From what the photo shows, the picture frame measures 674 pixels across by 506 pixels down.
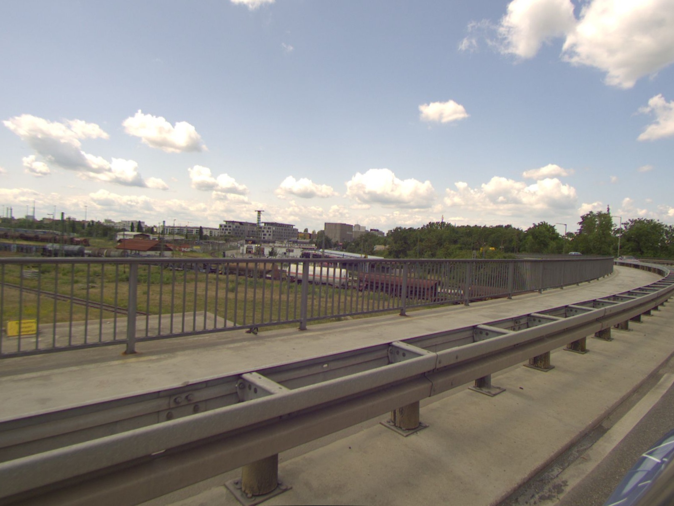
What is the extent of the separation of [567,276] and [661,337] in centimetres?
754

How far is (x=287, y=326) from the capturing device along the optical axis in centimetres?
4405

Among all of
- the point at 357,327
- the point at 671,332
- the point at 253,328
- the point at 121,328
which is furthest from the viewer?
the point at 357,327

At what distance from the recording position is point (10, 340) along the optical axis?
33022 mm

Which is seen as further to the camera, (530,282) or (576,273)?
(576,273)

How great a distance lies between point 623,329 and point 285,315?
4502 cm

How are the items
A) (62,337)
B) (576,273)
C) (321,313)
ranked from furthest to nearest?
1. (321,313)
2. (62,337)
3. (576,273)

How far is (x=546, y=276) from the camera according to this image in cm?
1291

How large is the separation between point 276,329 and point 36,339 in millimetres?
20896

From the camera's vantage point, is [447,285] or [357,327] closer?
[447,285]

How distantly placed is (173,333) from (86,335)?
7.27 metres

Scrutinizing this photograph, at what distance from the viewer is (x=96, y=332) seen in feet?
122

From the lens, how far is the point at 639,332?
295 inches

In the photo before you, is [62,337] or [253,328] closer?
[62,337]

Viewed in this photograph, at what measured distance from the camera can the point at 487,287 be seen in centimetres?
990

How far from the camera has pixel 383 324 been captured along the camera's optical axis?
1920 inches

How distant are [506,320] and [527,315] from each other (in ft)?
3.49

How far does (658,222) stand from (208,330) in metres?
85.2

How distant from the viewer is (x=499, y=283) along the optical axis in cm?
1038

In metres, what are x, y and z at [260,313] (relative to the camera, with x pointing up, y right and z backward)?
(-7.12, -9.37, -50.54)

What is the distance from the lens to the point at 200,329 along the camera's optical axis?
133 ft

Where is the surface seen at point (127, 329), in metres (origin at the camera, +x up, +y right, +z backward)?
(-6.93, -19.64, -38.54)

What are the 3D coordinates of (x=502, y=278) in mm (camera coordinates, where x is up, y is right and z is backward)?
(-593, 4070, -10525)
